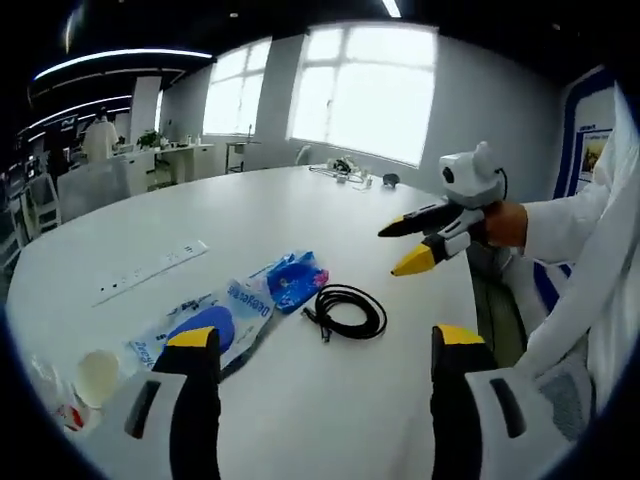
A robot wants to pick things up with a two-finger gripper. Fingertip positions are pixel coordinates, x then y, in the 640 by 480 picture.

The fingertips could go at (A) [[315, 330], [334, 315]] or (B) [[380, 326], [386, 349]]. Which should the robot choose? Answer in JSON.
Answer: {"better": "A", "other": "finger_hits_object"}

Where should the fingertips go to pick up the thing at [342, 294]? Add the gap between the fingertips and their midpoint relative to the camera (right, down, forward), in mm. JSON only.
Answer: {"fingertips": [[337, 343], [340, 319]], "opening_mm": 47, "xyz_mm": [19, 136, 288]}

